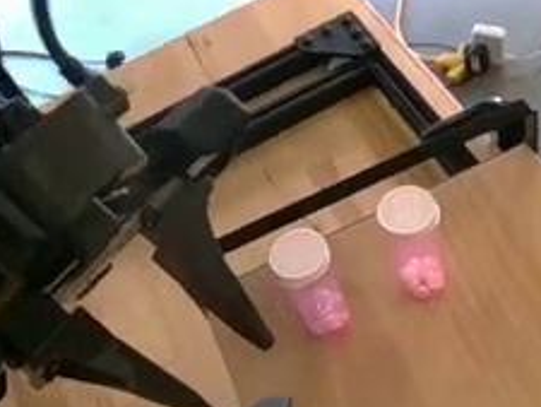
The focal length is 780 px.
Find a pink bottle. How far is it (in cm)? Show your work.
Position in the image: (299, 251)
Opposite edges: (287, 232), (337, 331)
Size in the image = sqrt((337 - 287)^2 + (331 - 232)^2) = 111 px
True size: about 5.5 cm
Distance = focal length * true size / size in the image = 780 * 5.5 / 111 = 38.6 cm
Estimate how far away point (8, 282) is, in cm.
29.6
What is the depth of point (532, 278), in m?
0.38
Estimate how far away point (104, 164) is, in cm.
30.1
